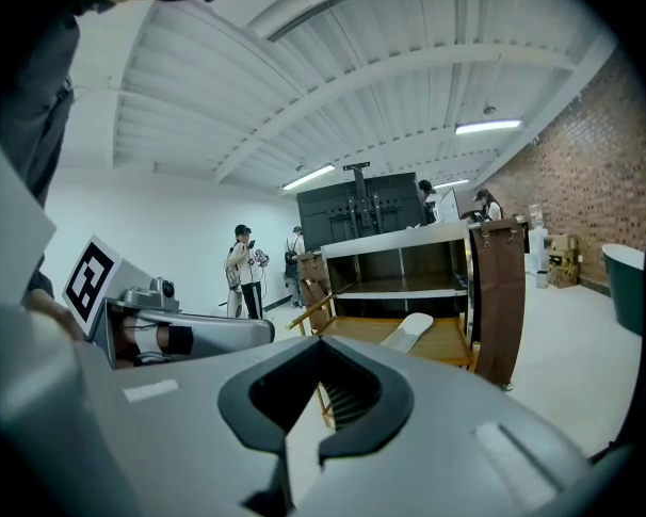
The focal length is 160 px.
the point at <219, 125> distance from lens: 5.0 ft
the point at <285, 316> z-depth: 9.2 ft
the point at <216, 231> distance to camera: 8.4 ft
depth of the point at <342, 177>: 12.0 ft
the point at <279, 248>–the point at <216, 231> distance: 4.9 ft
